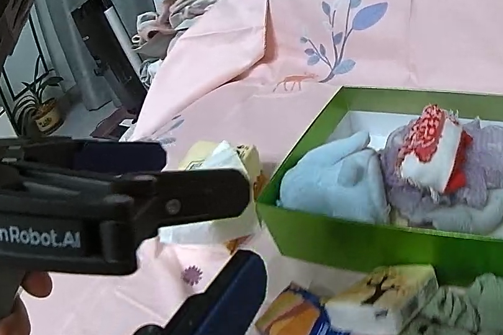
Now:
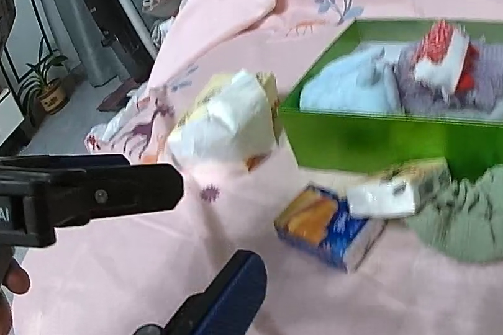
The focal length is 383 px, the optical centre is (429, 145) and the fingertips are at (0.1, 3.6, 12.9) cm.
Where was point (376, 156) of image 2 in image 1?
[360, 254]
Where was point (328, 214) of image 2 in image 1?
[309, 322]
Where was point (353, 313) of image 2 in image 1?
out of view
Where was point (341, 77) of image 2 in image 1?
[323, 169]
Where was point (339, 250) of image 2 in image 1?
out of view
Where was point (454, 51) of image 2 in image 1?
[445, 147]
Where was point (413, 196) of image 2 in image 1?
[395, 321]
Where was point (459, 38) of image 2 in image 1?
[451, 128]
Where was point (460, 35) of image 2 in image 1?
[452, 124]
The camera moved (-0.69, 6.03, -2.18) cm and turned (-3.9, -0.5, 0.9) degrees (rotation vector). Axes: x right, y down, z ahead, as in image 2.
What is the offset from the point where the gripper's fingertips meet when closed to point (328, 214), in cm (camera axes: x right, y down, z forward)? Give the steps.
Same point in image 1: (309, 322)
Lens distortion: too large to triangulate
Depth by eye ≈ 27.5 cm
Right of the camera ≈ -7.5 cm
Down from the camera ≈ 5.1 cm
Offset = (right, down, depth) - fingertips = (-7.5, 5.1, 27.5) - (0.1, 3.6, 12.9) = (-7.6, 1.5, 14.6) cm
Between the fingers? no
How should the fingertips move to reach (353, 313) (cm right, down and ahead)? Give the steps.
Same point in image 1: out of view, so can't triangulate
Depth by eye ≈ 23.7 cm
Right of the camera ≈ -5.1 cm
Down from the camera ≈ 11.4 cm
Offset = (right, down, depth) - fingertips = (-5.1, 11.4, 23.7) - (0.1, 3.6, 12.9) = (-5.2, 7.8, 10.8) cm
Between the fingers? no
